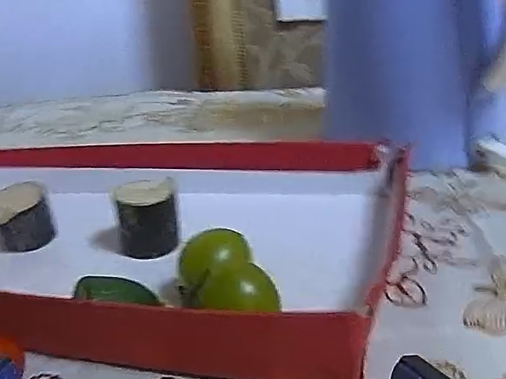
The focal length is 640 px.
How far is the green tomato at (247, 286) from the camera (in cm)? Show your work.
True size ≈ 3.0 cm
Edge pixels: (201, 286), (275, 286)
Size in the image = 275 - 201 = 74 px
Depth = focal length · true size / size in the image = 640 · 3.0 / 74 = 25.9 cm
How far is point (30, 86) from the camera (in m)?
1.075
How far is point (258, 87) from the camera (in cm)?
99.7
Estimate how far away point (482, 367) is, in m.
0.228
